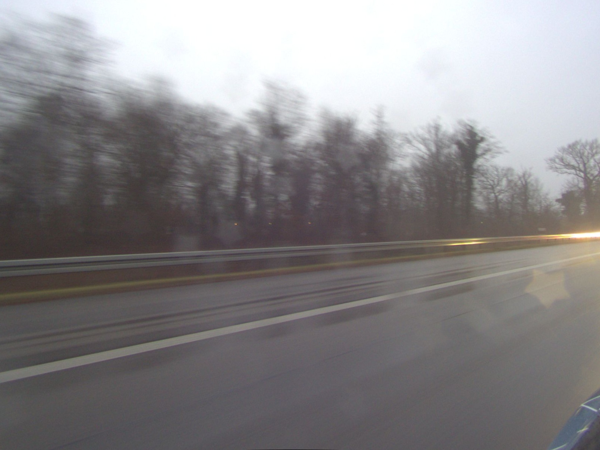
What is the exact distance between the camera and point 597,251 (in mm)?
20246

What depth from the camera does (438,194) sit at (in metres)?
56.4

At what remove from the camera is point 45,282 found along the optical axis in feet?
38.1

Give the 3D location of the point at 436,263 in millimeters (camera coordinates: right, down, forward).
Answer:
(5121, 1397, 14087)

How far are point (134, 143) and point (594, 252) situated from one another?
28.1 metres

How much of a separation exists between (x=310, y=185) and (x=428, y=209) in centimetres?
2459

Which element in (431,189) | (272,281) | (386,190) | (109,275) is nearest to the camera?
(272,281)

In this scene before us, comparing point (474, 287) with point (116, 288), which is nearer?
point (116, 288)

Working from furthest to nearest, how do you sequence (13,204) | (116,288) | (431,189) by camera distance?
1. (431,189)
2. (13,204)
3. (116,288)

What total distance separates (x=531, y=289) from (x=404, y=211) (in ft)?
149

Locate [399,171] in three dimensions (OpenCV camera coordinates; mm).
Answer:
(14333, -7384, 53735)

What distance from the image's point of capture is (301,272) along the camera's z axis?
11066 millimetres

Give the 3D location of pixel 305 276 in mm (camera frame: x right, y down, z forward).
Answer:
(164, 1396, 10477)

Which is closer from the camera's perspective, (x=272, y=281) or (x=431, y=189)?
(x=272, y=281)

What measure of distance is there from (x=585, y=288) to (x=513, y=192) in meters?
76.0

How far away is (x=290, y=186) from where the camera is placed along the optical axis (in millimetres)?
38889

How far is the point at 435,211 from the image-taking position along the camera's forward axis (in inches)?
2213

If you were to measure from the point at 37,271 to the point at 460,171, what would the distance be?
5458 cm

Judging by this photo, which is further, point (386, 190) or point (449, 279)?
point (386, 190)

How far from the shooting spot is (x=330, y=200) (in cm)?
3145

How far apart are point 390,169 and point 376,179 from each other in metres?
2.03

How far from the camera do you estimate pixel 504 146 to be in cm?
5622

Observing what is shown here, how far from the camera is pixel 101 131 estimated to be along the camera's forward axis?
24649 millimetres
